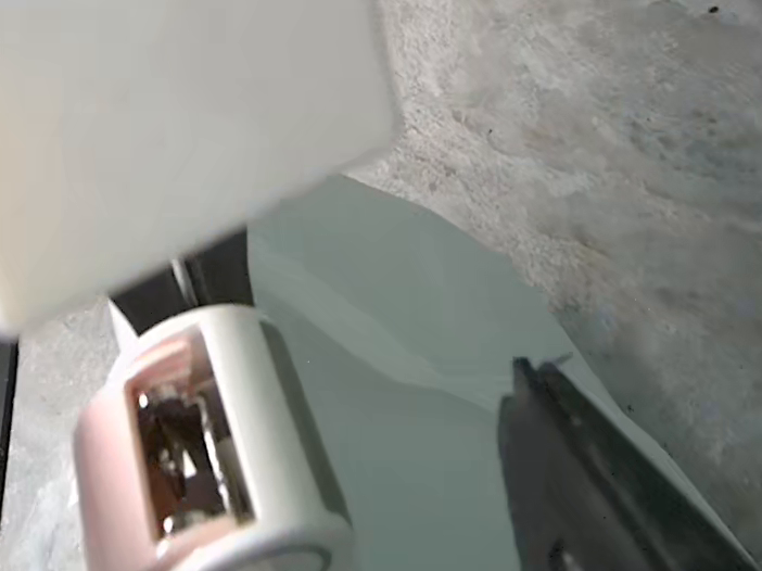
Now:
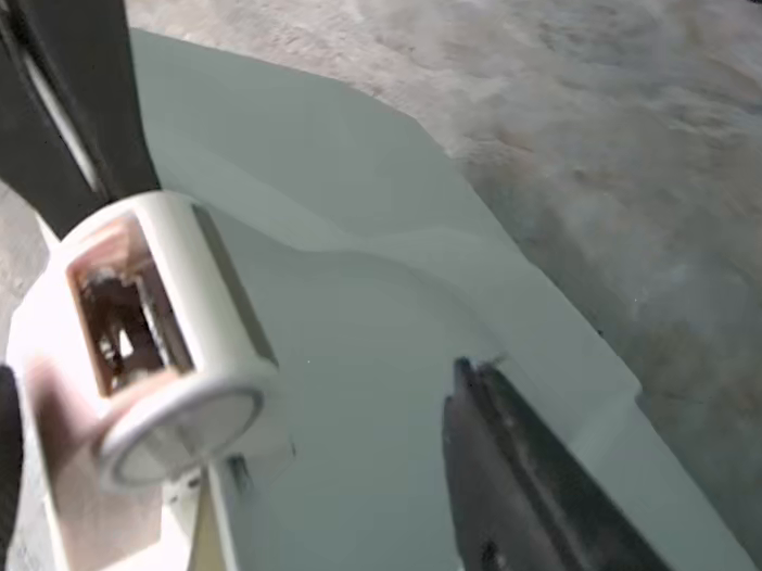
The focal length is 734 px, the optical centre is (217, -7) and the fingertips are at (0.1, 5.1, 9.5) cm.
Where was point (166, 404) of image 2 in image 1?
[225, 555]
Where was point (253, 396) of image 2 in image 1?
[321, 553]
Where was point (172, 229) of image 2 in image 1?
[239, 355]
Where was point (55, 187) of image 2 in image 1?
[140, 289]
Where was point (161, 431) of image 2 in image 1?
out of view
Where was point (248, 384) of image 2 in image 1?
[315, 540]
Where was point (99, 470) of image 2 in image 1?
out of view
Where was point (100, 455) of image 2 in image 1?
out of view
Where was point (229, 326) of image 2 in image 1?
[296, 472]
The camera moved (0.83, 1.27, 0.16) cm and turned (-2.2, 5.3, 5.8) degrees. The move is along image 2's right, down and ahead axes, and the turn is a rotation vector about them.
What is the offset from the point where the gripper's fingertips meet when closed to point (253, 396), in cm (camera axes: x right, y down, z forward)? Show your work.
In image 1: (321, 553)
Lens distortion: small, but non-square pixels can throw off triangulation
Depth ≈ 10.1 cm
Right of the camera ≈ 0.5 cm
Down from the camera ≈ 5.2 cm
Offset = (right, down, depth) − fingertips = (0.5, 5.2, 10.1) − (0.1, 5.1, 9.5) = (0.4, 0.1, 0.6) cm
Between the fingers? yes
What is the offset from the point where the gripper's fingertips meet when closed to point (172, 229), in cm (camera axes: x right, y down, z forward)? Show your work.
In image 1: (239, 355)
Lens distortion: small, but non-square pixels can throw off triangulation
Depth ≈ 11.2 cm
Right of the camera ≈ -0.7 cm
Down from the camera ≈ 3.4 cm
Offset = (right, down, depth) − fingertips = (-0.7, 3.4, 11.2) − (0.1, 5.1, 9.5) = (-0.8, -1.7, 1.7) cm
Between the fingers? no
